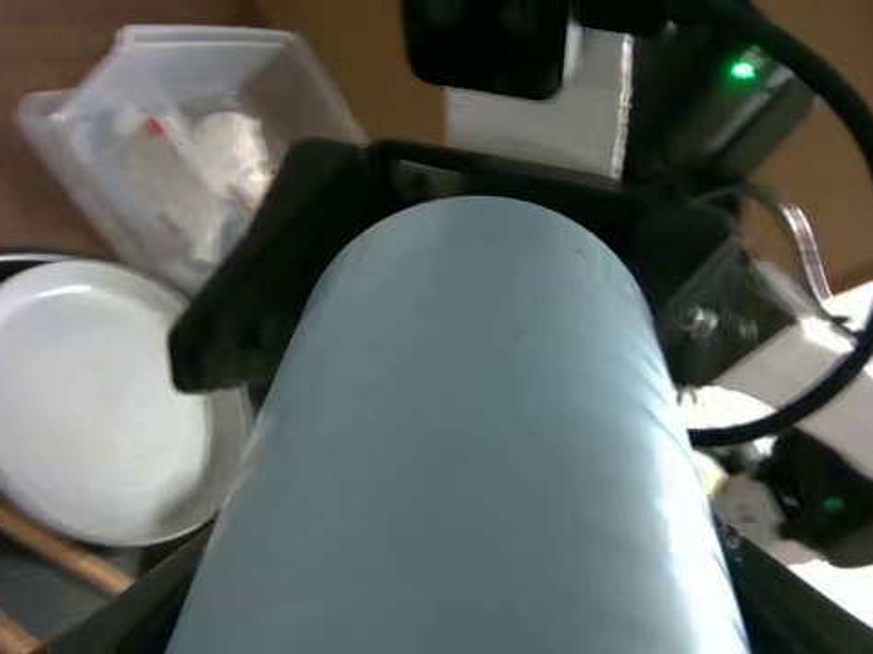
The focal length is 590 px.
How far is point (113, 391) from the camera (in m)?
0.379
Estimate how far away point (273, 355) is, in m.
0.149
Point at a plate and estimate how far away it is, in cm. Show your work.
Position in the image: (108, 451)
Edges: (17, 276), (175, 537)
Apparent size = sqrt((175 - 17)**2 + (537 - 276)**2) = 305 px
Physical size ~ 17.9 cm
Distance from the camera = focal length * physical size / apparent size = 590 * 17.9 / 305 = 34.6 cm
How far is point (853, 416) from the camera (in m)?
0.338
